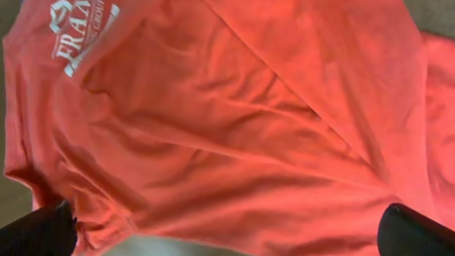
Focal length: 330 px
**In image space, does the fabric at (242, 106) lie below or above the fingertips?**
above

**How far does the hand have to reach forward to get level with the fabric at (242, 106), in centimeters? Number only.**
21.1

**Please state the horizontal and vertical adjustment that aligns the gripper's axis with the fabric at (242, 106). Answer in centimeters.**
right: 1.3 and down: 6.6

